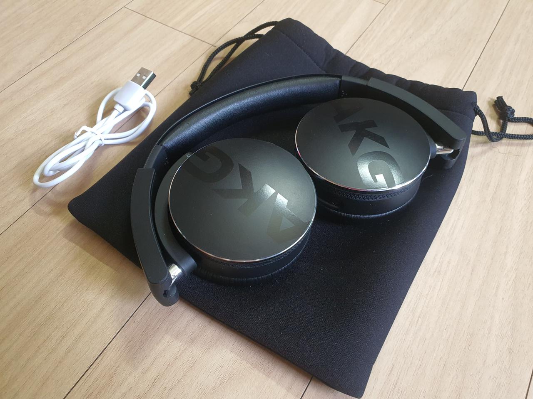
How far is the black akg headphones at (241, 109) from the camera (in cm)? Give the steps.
Opposite edges: (148, 284), (454, 121)
Real size: about 21.4 cm
Apparent size = sqrt((454 - 148)^2 + (284 - 121)^2) = 347 px
Focal length: about 400 px
Depth = focal length * real size / apparent size = 400 * 21.4 / 347 = 24.7 cm
